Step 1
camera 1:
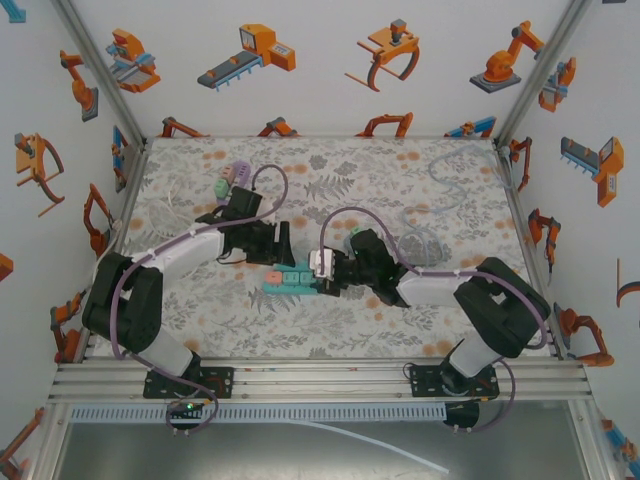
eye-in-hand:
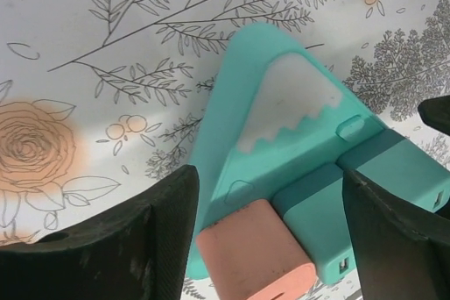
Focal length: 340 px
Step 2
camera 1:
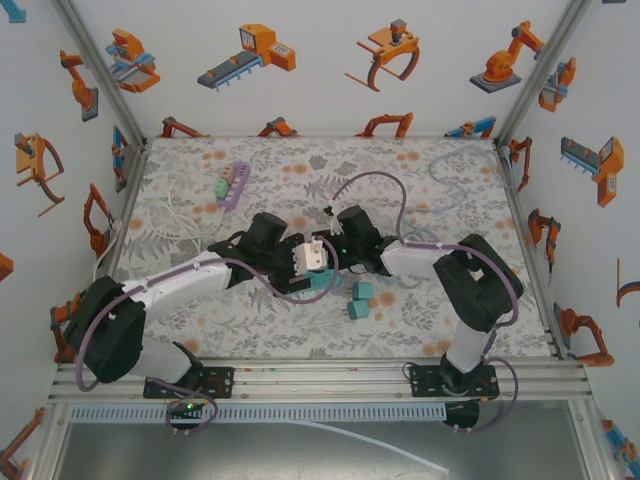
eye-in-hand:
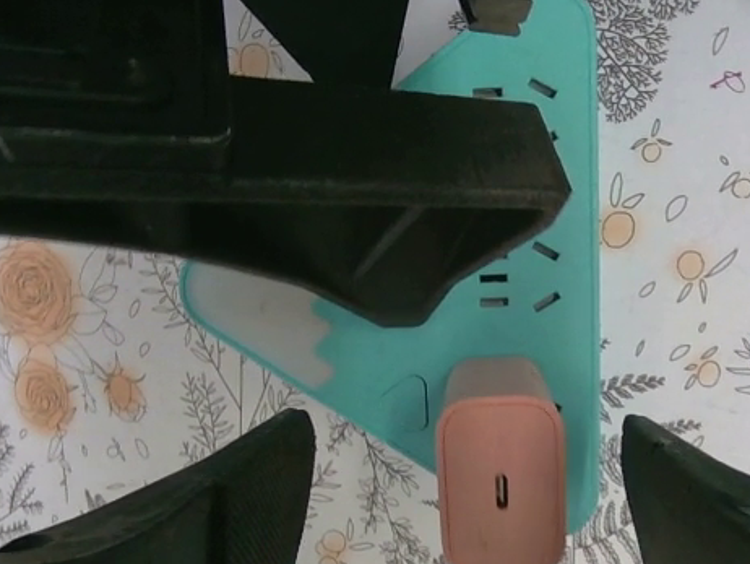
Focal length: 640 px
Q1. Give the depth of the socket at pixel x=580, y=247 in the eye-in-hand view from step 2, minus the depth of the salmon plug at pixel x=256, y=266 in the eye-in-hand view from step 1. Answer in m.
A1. 0.023 metres

